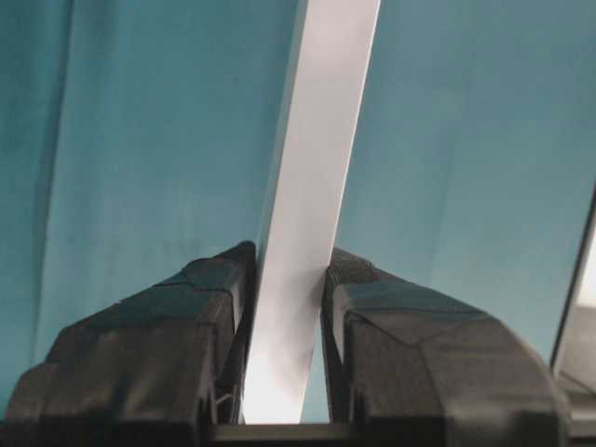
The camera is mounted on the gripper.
### Less than 0.67 metres from the camera: is that where pixel column 472, row 250 is?
A: No
B: Yes
B: Yes

### Is pixel column 274, row 255 at a shallower depth than pixel column 143, row 133?
A: Yes
B: No
A: Yes

### Tell me how far into the scene pixel column 521, row 323 sits, measured from the camera.
A: 0.531 metres
B: 0.319 metres
A: 0.531 metres

### What's the camera depth reading for pixel column 198, row 185?
A: 0.947 metres
B: 0.450 metres
B: 0.450 metres

### Let me know the depth of pixel column 578, row 169.
A: 0.275 metres
B: 0.508 metres
B: 0.508 metres

### If I'm looking through this camera, how far away is pixel column 163, row 254?
A: 0.225 metres
B: 0.908 metres
C: 1.824 metres
D: 0.452 metres
D: 0.452 metres

### dist pixel column 521, row 323 to pixel column 578, row 169?
A: 0.258 metres
B: 0.144 metres
C: 0.463 metres
D: 0.831 metres
B: 0.144 metres

### Give me the direct distance from pixel column 274, row 255 to pixel column 163, row 254.
A: 0.336 metres
B: 2.177 metres
C: 0.626 metres
D: 1.168 metres
A: 0.336 metres

